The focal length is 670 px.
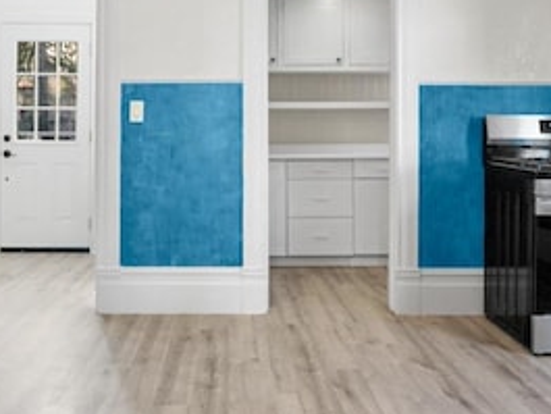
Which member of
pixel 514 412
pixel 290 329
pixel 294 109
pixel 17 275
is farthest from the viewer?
pixel 294 109

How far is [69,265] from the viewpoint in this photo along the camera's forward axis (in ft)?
17.4

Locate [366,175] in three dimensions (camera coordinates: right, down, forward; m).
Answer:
(0.71, -0.26, 5.38)

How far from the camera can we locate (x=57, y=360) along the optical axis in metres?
3.17

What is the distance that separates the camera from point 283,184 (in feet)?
17.6

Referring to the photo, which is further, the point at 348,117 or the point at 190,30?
the point at 348,117

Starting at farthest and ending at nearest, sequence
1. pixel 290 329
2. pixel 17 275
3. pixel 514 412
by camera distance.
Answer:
pixel 17 275 → pixel 290 329 → pixel 514 412

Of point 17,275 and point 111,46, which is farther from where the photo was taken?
point 17,275

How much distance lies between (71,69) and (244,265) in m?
2.80

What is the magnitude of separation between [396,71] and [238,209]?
1.22 metres

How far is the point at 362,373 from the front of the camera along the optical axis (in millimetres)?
3110

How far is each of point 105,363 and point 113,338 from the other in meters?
0.37

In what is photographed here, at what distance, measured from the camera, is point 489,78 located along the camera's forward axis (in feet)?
13.0

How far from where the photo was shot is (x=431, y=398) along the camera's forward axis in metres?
2.84

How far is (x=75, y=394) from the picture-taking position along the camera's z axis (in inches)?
110

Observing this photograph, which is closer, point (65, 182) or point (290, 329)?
point (290, 329)

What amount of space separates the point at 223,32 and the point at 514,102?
1746mm

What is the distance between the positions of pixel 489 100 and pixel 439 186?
0.58 m

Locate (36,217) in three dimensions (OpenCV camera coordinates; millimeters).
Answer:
(-2067, 79, 5762)

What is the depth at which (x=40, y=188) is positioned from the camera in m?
5.74

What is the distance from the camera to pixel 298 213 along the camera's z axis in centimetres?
539

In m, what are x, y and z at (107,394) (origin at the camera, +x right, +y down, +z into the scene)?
(-0.68, 0.74, 2.80)

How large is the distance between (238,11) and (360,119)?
240 cm
